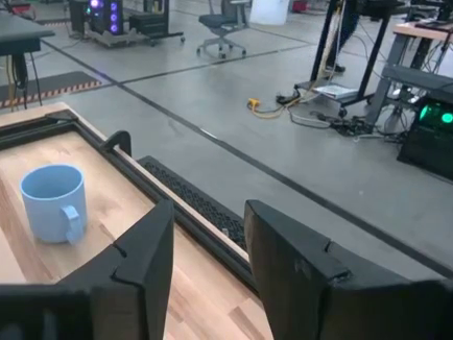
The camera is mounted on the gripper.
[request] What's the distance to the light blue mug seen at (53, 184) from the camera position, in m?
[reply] 0.509m
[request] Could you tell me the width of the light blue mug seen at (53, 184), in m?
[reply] 0.079m
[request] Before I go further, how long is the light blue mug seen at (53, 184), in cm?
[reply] 11.3cm
